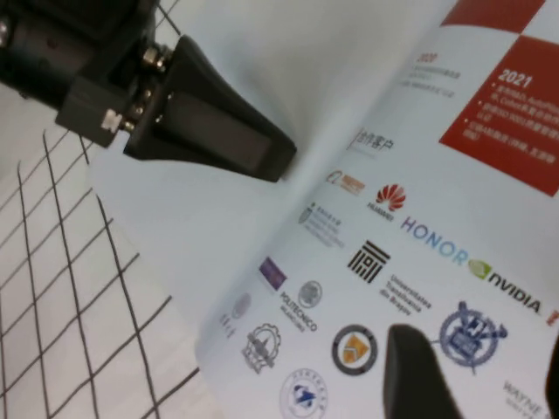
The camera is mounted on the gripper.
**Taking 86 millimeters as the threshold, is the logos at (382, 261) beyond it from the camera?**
yes

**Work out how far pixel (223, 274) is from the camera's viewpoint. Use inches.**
Pixel (223, 274) sits about 10.6 inches away.

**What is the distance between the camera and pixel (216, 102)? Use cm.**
I'd say 23.6 centimeters.

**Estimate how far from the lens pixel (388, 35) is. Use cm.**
Depth: 25.5 centimeters.

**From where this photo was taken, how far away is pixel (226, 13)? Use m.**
0.341 meters or so.

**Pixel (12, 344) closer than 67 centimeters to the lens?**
yes

